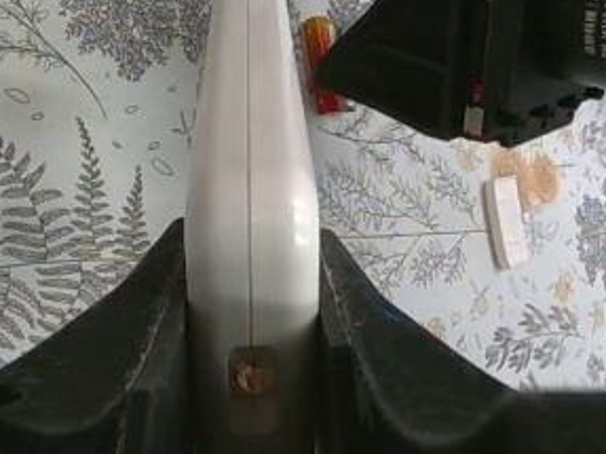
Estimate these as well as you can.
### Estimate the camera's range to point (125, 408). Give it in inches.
2.8 inches

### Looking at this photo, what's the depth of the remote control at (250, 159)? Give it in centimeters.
10.7 centimeters

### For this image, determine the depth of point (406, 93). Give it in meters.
0.302 meters

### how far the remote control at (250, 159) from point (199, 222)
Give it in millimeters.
11 millimeters

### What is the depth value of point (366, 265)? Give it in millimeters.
375 millimeters

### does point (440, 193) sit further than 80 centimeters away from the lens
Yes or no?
no

